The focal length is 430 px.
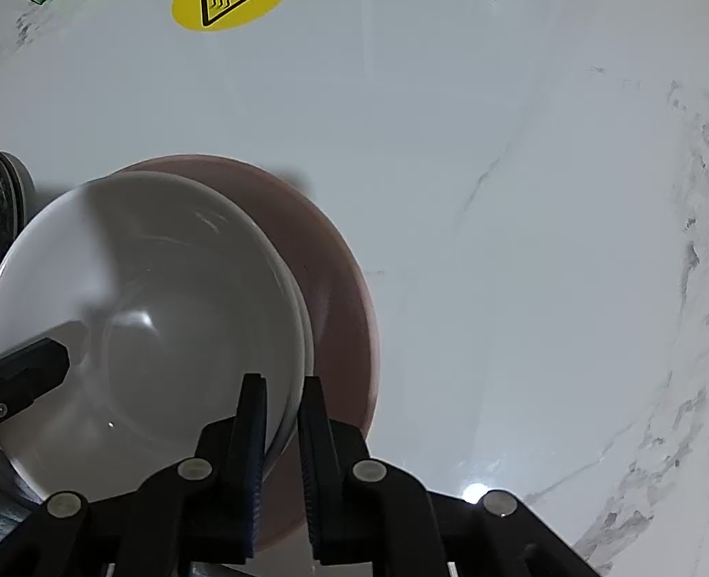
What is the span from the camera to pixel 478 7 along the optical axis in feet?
0.839

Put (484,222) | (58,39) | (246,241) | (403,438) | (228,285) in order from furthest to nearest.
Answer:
(58,39) > (484,222) > (403,438) > (228,285) > (246,241)

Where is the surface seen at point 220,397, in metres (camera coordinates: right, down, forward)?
(-0.051, 0.043, 0.155)

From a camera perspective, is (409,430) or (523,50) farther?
(523,50)

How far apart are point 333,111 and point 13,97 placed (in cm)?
29.1

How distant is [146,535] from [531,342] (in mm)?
201

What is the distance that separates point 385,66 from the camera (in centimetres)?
24.5

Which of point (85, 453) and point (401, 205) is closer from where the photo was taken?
point (85, 453)

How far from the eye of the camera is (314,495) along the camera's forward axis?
76 mm

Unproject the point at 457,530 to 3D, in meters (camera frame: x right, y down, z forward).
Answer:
(0.021, 0.046, 0.070)

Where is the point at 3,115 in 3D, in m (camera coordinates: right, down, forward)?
(-0.300, -0.153, 0.252)

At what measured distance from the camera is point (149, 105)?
0.801 feet

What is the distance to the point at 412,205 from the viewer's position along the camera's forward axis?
0.739 feet

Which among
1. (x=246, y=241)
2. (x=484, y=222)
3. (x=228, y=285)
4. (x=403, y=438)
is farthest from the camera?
(x=484, y=222)

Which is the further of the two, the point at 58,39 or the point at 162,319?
the point at 58,39

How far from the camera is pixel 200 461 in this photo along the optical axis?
0.077 metres

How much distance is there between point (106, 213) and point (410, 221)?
0.151 meters

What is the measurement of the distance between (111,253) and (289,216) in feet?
0.226

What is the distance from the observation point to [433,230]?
0.730ft

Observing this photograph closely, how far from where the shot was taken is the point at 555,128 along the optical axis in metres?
0.234

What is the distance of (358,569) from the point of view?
189mm

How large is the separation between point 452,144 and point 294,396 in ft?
0.600

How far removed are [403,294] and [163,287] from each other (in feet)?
0.385
